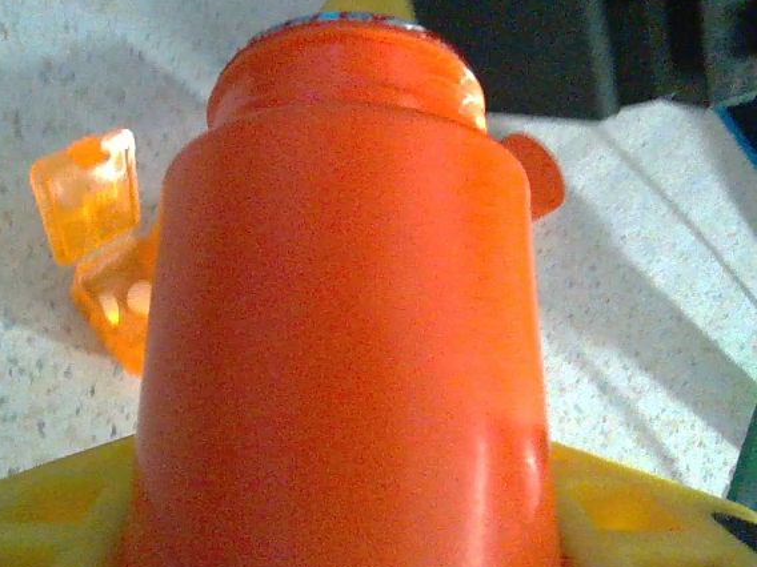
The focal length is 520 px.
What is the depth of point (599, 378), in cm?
28.7
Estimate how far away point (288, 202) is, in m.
0.052
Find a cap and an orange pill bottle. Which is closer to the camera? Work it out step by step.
Cap: pixel (537, 173), depth ≈ 30.5 cm
Orange pill bottle: pixel (344, 320), depth ≈ 5.0 cm
Depths: 5.0 < 30.5
Closer: orange pill bottle
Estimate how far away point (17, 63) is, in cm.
19.0
